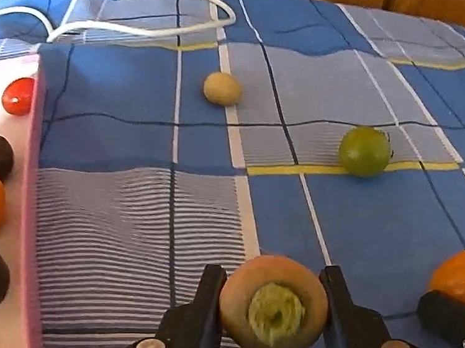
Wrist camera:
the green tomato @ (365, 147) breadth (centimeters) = 3.3
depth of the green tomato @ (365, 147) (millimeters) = 229
